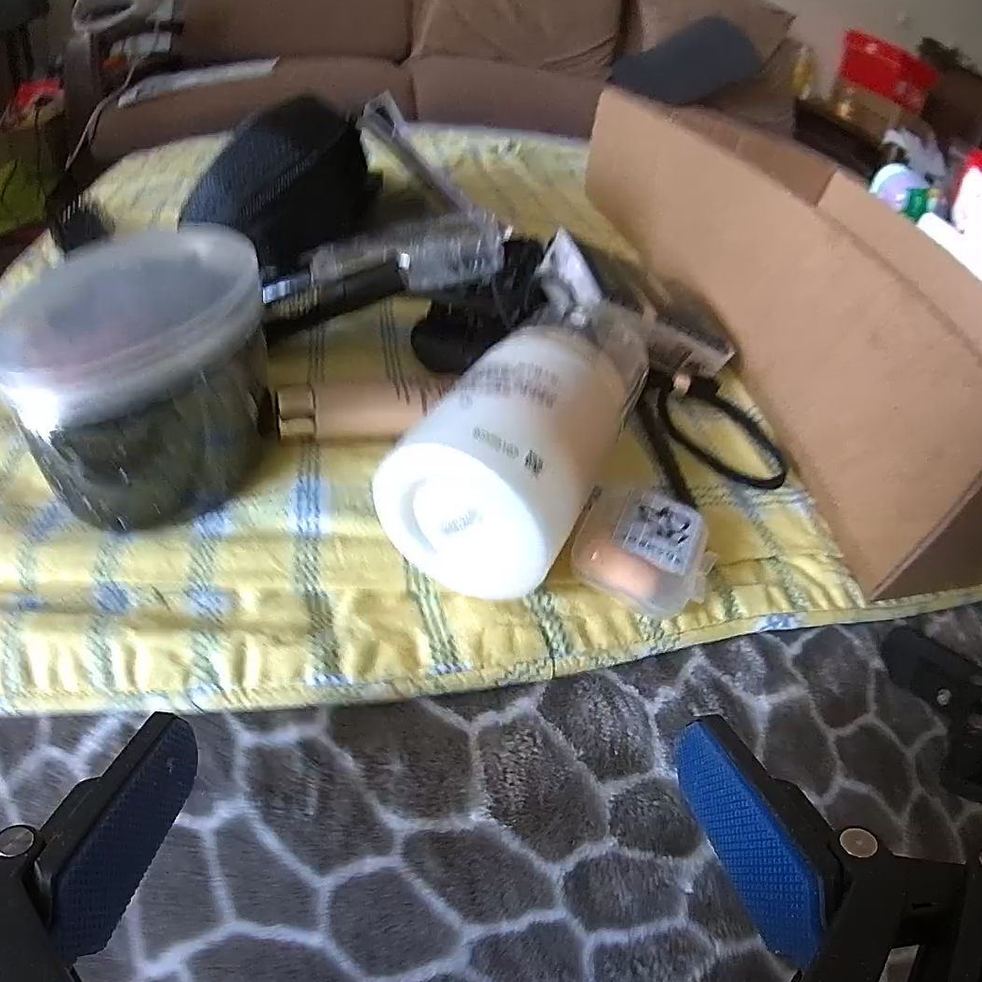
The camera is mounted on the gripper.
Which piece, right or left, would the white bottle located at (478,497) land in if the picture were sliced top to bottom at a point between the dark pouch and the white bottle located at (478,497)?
right
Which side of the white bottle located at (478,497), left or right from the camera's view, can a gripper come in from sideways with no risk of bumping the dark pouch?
right
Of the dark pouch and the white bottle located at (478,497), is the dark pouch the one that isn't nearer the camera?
yes
